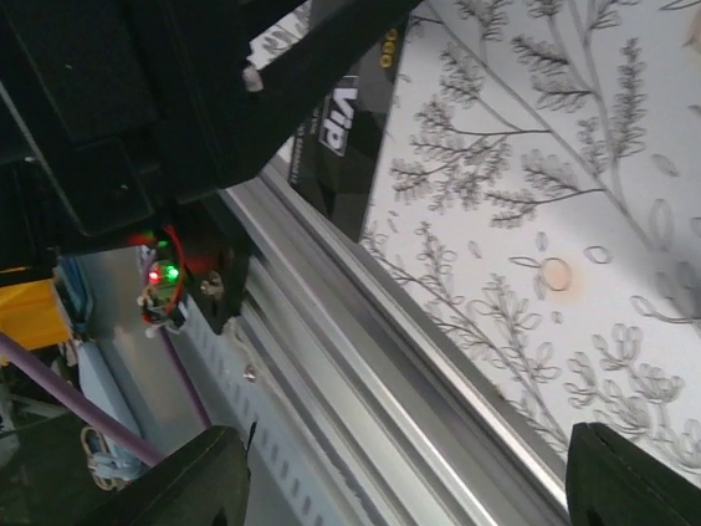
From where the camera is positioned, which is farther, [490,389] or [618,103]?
[490,389]

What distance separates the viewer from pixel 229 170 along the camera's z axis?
0.114 m

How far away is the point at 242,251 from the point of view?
269 mm

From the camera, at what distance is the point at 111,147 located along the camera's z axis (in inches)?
3.96

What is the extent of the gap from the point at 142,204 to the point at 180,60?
2.8cm

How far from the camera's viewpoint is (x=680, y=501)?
6.0 centimetres

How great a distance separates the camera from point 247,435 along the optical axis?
1.037ft

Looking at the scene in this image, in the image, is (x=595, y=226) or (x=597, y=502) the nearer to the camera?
(x=597, y=502)

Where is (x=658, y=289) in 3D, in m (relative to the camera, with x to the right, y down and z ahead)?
(0.070, 0.006, 0.115)

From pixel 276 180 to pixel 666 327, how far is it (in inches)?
6.88

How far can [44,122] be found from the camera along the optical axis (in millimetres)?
95

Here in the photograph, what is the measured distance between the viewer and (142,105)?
0.100 meters

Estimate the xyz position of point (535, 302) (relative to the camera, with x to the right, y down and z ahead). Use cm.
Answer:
(5.1, 1.1, 14.4)

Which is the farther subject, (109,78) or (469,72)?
(469,72)

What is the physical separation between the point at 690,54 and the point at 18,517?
2329 mm

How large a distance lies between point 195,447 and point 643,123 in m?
0.109

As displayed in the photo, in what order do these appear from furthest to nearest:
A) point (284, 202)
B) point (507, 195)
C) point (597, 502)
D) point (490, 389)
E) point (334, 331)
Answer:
point (284, 202)
point (334, 331)
point (490, 389)
point (507, 195)
point (597, 502)

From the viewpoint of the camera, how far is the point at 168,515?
0.071m

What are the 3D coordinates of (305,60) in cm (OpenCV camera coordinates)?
(-1.0, -4.5, 12.1)

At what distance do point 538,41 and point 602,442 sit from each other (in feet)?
0.315

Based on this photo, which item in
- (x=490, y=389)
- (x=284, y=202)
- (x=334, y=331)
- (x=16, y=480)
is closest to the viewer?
(x=490, y=389)

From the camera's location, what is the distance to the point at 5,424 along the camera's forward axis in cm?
314.0
